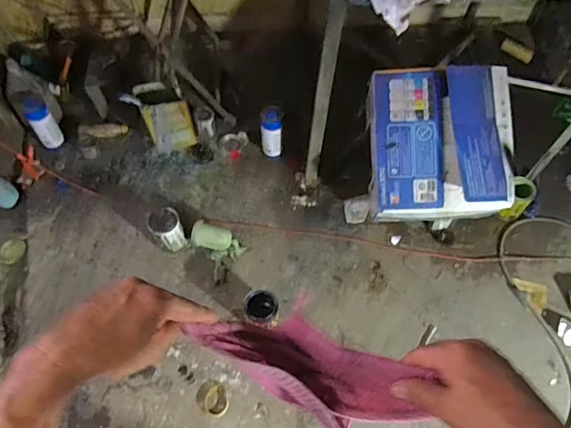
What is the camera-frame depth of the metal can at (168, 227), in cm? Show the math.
Edges: (159, 208), (176, 252)
True size across the view ≈ 16.0 cm
Apparent size = √((176 - 159)² + (252 - 208)²) = 47 px
Focal length ≈ 470 px
Depth = focal length · true size / apparent size = 470 · 16.0 / 47 = 160.0 cm
